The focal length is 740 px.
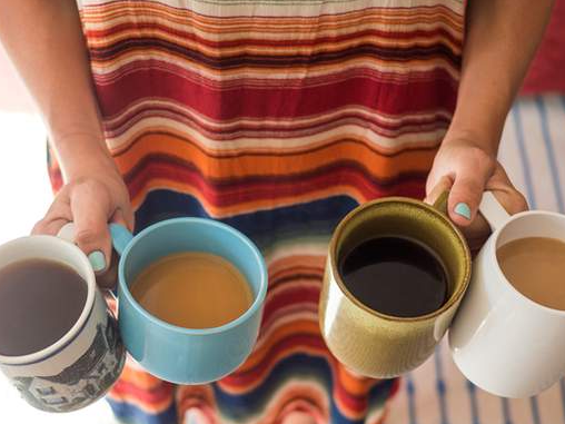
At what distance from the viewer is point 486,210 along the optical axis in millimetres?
577

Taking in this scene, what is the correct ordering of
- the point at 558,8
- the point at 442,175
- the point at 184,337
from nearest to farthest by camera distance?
the point at 184,337 < the point at 442,175 < the point at 558,8

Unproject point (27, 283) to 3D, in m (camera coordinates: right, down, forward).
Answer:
(-0.19, 0.05, 0.56)

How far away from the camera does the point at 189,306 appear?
0.60 meters

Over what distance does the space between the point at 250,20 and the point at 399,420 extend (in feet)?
2.93

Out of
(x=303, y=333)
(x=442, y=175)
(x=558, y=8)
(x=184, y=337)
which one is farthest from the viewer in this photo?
(x=558, y=8)

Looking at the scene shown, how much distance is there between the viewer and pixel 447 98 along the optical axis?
70 cm

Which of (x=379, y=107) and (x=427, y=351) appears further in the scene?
(x=379, y=107)

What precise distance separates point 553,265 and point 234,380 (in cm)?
48

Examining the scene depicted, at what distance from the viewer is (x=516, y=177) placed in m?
1.51

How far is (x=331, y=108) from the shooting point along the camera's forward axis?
660 mm

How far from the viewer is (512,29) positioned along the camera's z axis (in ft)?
2.24

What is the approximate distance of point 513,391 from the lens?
1.94ft

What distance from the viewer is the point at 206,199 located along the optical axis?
74 cm

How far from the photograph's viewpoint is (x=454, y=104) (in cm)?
71

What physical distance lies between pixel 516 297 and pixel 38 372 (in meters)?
0.33

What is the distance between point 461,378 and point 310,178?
0.73m

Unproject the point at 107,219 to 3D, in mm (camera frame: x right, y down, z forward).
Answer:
(-135, 6, 573)

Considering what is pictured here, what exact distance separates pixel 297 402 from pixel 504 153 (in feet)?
2.39

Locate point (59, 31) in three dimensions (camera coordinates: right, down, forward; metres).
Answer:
(-0.20, -0.16, 0.66)

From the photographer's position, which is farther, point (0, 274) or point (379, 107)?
point (379, 107)

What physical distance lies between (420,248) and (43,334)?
299 mm

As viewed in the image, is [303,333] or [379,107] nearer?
[379,107]
